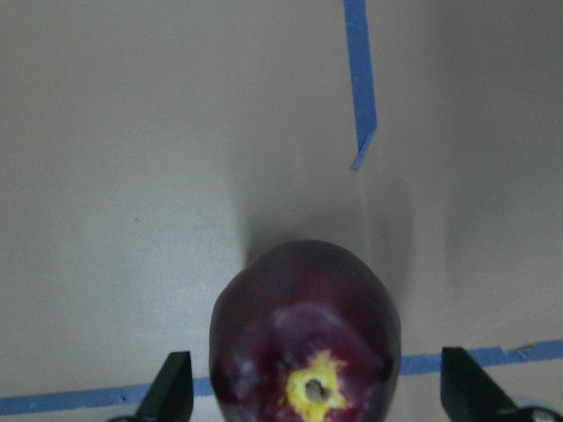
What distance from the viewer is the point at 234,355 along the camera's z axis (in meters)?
0.134

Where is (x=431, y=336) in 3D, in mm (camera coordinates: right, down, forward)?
(72, 61, 200)

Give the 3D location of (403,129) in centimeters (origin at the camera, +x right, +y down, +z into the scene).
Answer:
(5.6, -3.8, 18.9)

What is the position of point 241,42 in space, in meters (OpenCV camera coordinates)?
(-0.019, -0.078, 0.188)

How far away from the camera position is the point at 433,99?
18.7 cm

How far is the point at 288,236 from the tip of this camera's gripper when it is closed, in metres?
0.059

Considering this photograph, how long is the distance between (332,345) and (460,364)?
4.2 cm

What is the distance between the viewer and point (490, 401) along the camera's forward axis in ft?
0.361

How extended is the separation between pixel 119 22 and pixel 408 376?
0.219 metres

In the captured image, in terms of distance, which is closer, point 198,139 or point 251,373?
point 251,373

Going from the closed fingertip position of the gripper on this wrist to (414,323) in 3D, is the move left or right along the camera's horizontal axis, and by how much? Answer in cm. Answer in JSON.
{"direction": "right", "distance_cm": 5.2}

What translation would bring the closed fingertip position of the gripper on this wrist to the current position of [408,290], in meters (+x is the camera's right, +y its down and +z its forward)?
(0.049, -0.019, 0.037)

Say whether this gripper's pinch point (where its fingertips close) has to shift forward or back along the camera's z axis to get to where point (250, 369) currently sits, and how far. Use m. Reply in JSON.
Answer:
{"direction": "back", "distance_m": 0.030}

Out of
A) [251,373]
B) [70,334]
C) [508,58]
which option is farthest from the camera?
[70,334]

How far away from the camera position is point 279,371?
5.01 inches

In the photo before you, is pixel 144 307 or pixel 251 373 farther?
pixel 144 307

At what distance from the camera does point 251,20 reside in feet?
0.613

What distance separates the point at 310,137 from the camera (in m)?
0.192

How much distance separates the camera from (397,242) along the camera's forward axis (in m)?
0.195

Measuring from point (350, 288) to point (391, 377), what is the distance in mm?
32

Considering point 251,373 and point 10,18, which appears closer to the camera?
point 251,373

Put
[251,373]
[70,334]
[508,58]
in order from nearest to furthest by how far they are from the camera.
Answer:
[251,373]
[508,58]
[70,334]

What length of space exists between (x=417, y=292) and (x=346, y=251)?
45mm

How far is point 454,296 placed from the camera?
7.76 inches

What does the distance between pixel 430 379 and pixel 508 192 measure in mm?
98

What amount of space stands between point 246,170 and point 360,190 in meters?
0.054

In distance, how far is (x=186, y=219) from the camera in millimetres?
198
